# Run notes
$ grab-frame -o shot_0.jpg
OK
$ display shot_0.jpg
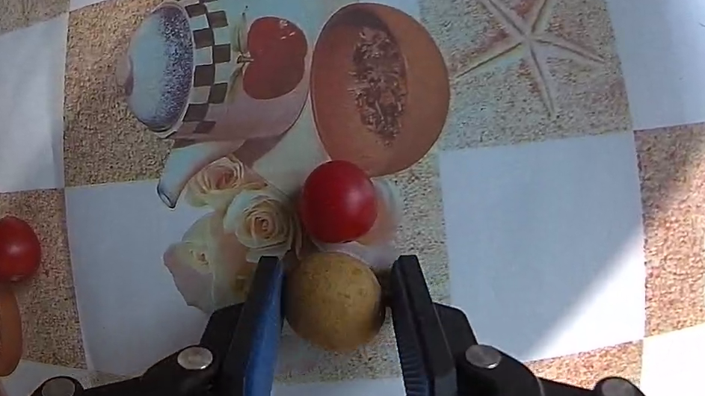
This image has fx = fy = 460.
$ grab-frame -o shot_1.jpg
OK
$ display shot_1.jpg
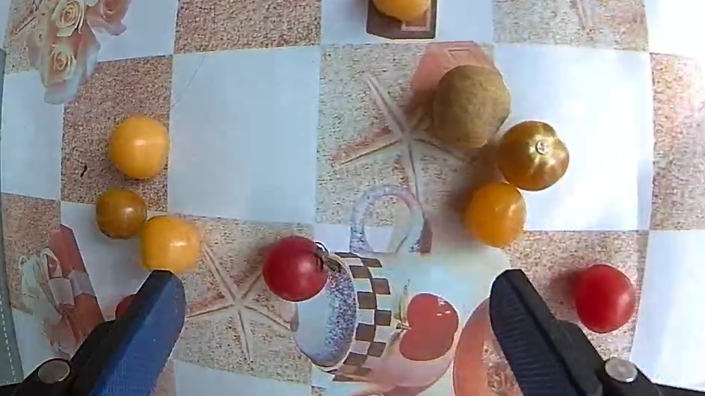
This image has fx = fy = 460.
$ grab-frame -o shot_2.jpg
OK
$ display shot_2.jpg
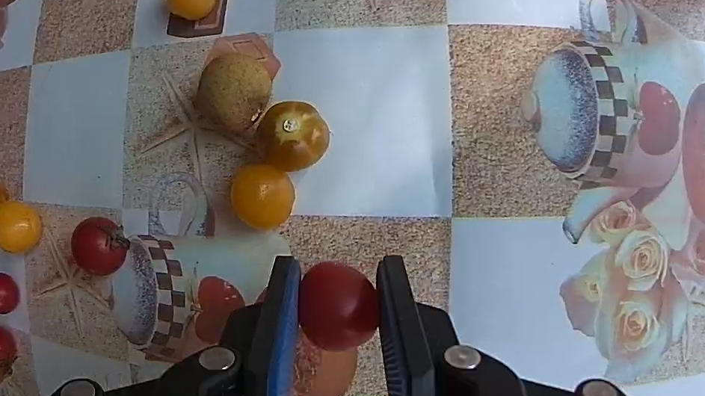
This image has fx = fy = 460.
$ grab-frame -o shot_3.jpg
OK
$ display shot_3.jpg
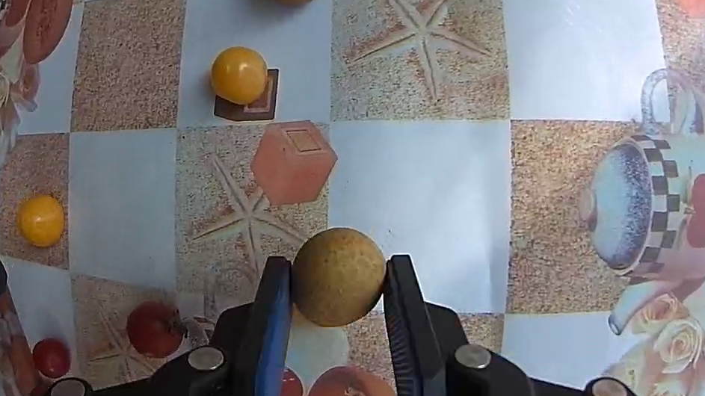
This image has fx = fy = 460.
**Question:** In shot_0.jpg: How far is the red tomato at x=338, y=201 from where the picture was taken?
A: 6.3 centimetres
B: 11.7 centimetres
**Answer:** B

